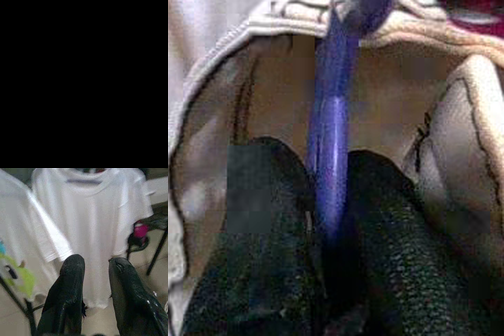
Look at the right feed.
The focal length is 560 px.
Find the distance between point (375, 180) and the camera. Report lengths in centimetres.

Maybe 7.9 centimetres.

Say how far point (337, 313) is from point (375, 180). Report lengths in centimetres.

Somewhere around 2.0 centimetres.

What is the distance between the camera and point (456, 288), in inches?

It's about 2.5 inches away.

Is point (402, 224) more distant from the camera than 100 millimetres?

no

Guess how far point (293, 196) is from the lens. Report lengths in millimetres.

Around 75 millimetres.

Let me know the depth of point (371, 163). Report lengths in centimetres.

Its depth is about 8.3 centimetres.

